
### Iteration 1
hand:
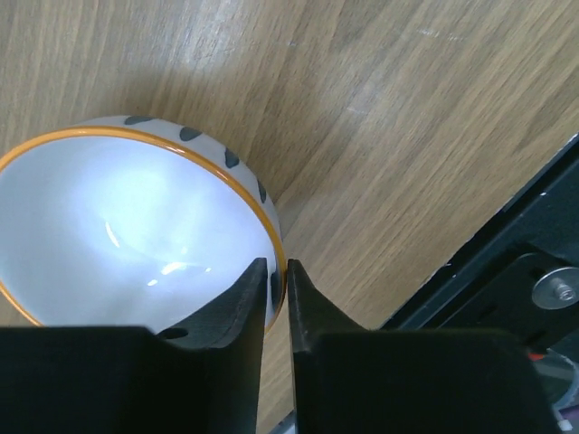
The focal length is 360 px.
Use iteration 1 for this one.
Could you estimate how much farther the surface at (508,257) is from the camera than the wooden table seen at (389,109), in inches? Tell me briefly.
Depth difference is 1.6 inches.
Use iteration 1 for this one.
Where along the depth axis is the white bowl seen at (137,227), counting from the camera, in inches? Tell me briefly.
Estimated at 6.7 inches.

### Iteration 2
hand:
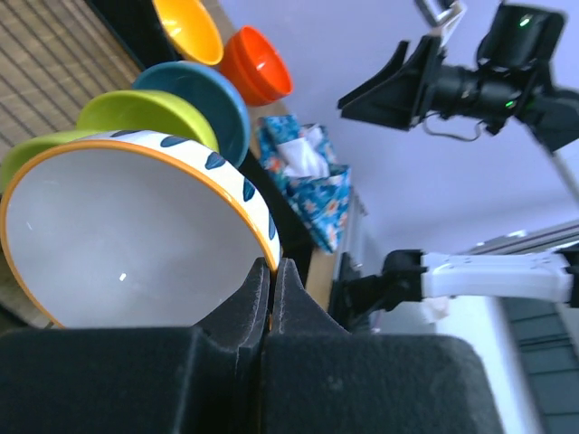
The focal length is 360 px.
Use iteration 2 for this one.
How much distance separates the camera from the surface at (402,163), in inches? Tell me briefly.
Close to 31.2 inches.

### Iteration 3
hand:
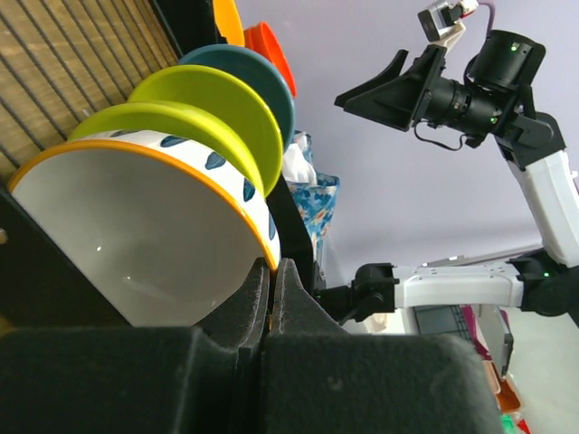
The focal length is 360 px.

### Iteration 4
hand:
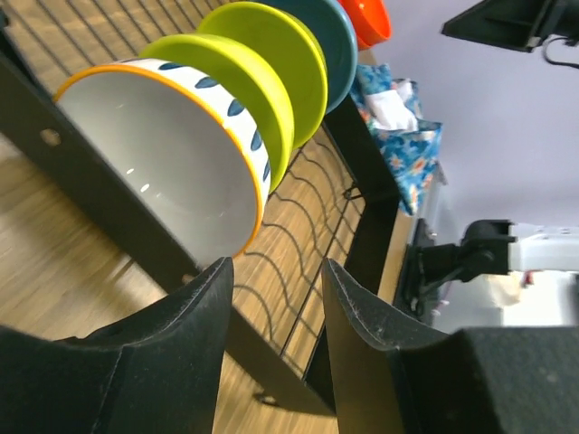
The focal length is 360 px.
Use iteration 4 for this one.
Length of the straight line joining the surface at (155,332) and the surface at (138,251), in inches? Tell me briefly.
roughly 5.4 inches
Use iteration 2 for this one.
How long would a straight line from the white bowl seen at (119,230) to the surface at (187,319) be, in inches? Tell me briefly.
approx 2.1 inches
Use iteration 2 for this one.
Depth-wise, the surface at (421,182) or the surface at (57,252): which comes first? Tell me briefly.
The surface at (57,252) is the nearer one.
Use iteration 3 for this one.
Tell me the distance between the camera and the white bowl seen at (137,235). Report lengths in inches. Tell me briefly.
It's about 6.5 inches away.
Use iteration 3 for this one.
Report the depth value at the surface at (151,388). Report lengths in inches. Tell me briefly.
1.2 inches, roughly.
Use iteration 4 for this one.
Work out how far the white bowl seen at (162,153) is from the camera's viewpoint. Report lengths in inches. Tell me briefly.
Close to 7.3 inches.
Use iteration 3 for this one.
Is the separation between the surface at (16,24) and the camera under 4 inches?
No.
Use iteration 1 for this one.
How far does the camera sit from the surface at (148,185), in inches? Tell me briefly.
The surface at (148,185) sits about 6.3 inches away.
